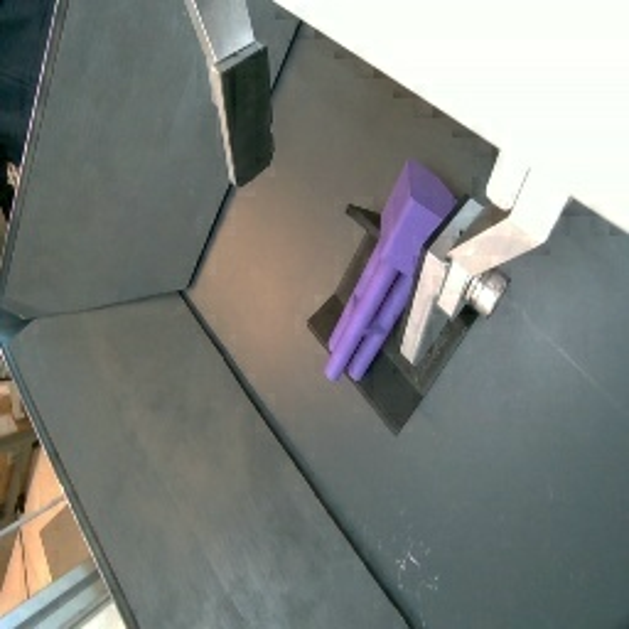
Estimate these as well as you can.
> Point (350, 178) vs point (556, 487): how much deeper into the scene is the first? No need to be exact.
3 inches
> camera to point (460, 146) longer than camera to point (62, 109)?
No
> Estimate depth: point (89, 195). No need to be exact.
18 inches
